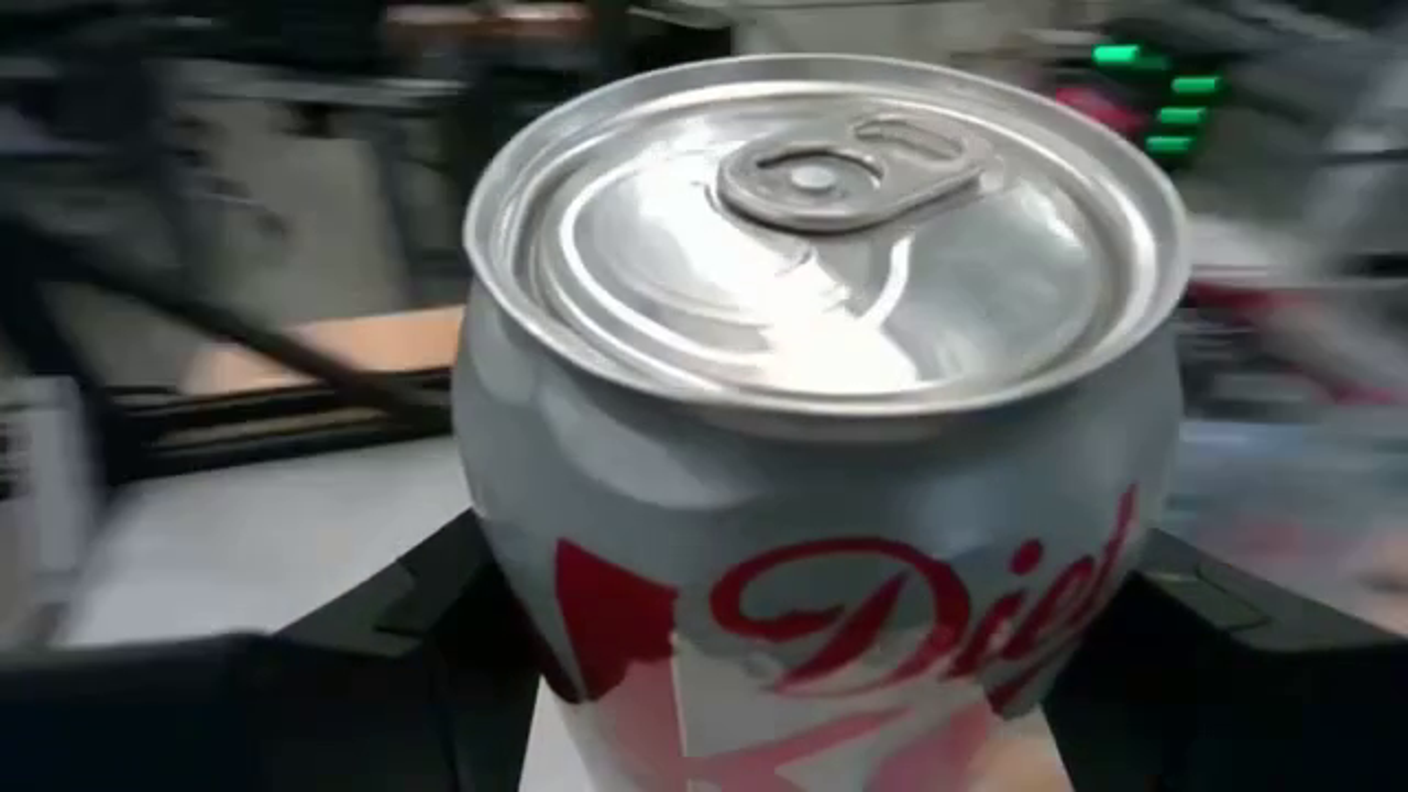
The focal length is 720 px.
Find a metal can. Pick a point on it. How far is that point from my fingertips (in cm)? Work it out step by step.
Where the fingertips would meet: at (773, 517), depth ~ 10.9 cm
Metal can: at (819, 405), depth ~ 5.7 cm
Forward = object depth - fingertip depth = 5.7 - 10.9 = -5.2 cm
Right of the fingertips ~ -0.1 cm
Down from the fingertips ~ -1.8 cm
Total distance = sqrt(forward**2 + right**2 + down**2) = sqrt((-5.2)**2 + (-0.1)**2 + (-1.8)**2) = 5.5 cm
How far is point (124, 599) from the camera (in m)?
0.483
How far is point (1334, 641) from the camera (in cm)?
5.8
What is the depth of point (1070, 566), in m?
0.065
